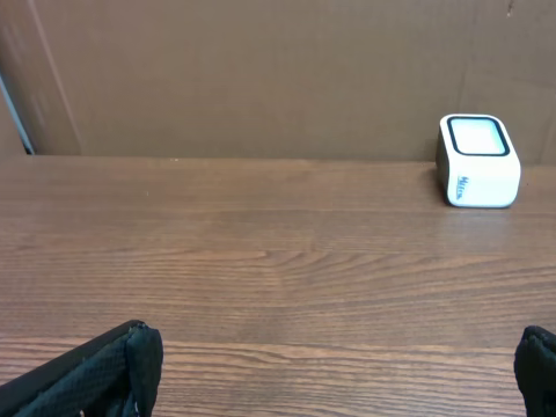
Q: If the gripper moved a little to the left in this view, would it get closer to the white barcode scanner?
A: No
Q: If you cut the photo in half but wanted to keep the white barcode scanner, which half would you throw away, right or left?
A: Left
